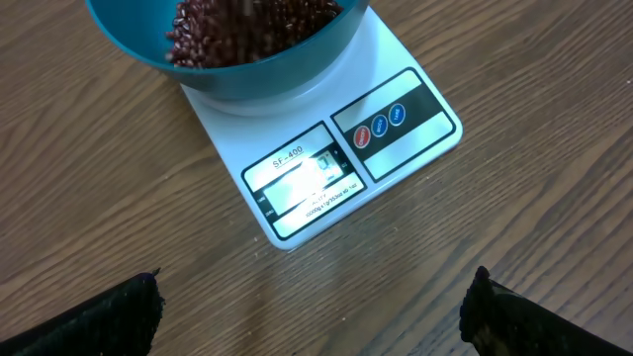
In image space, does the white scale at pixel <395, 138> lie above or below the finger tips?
above
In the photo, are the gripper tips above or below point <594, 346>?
above
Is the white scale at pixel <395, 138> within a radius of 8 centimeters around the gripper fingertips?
no
